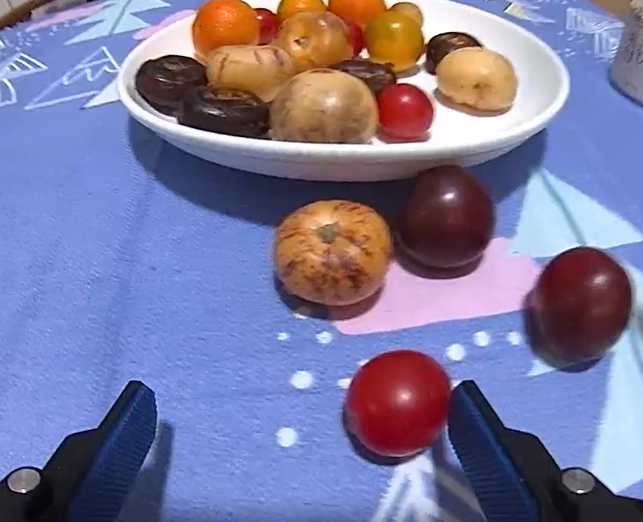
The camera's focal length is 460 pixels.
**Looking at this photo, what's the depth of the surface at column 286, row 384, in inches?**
Its depth is about 5.8 inches.

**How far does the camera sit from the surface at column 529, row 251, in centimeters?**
Approximately 18.5 centimeters.

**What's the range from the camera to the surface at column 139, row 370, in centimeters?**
It's roughly 14.8 centimeters from the lens.

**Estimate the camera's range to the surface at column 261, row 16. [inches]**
The surface at column 261, row 16 sits about 11.3 inches away.

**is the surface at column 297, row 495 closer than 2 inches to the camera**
no

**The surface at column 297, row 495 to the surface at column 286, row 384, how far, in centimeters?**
Around 3.8 centimeters.

